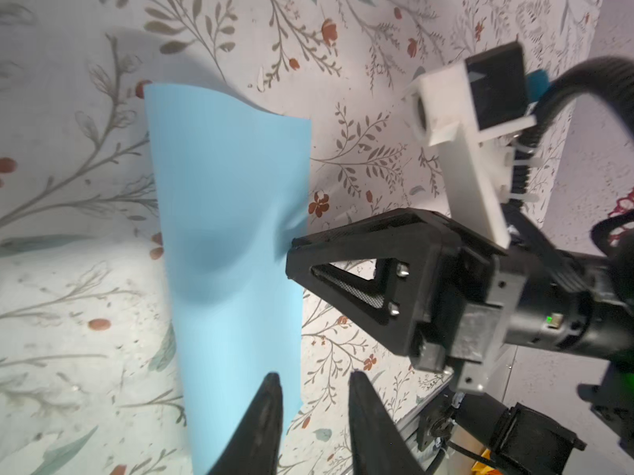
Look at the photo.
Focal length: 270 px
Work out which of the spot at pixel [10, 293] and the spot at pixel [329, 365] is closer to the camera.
the spot at pixel [10, 293]
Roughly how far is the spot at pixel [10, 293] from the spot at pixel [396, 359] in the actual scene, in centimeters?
30.2 cm
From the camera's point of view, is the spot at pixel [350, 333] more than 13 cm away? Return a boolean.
true
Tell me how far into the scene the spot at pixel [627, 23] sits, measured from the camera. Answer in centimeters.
43.1 cm
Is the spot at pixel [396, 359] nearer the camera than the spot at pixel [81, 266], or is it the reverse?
the spot at pixel [81, 266]
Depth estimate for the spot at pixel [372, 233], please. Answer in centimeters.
14.3 cm
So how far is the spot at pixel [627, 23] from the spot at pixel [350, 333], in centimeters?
65.8 cm
